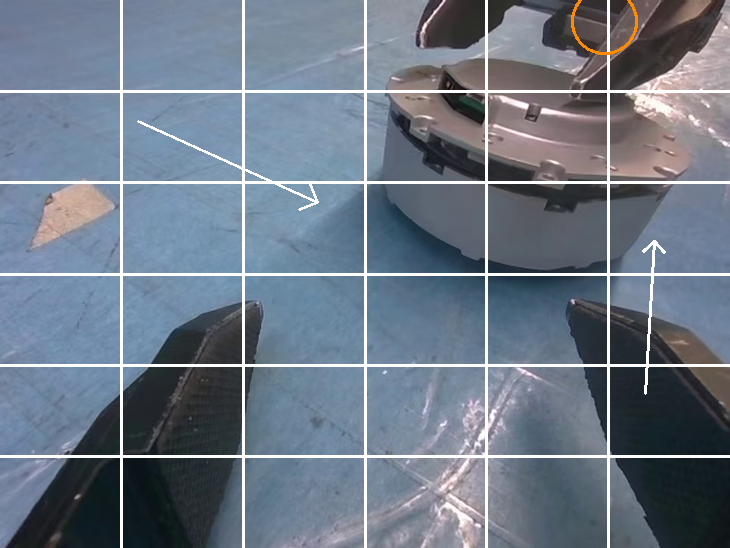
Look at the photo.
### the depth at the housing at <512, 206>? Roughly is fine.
12 cm or so.

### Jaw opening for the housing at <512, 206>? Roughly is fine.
roughly 8 cm

